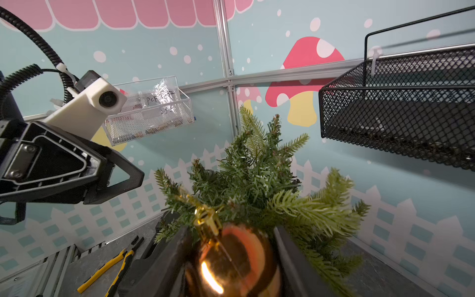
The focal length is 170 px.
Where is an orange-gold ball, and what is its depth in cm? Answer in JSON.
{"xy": [235, 267], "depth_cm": 6.5}
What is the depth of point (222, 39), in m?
0.695
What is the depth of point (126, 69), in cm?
56.2
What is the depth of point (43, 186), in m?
0.148
